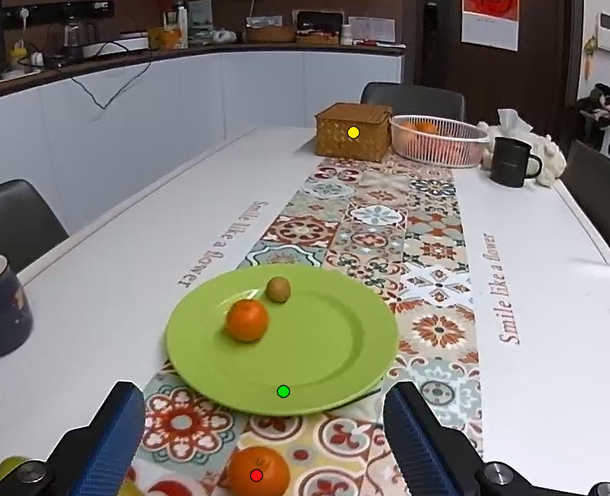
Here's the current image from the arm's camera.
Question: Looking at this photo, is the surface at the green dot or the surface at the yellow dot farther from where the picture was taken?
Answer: surface at the yellow dot

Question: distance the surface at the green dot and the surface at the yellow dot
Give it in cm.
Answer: 72.9

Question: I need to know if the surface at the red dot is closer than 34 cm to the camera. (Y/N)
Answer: Y

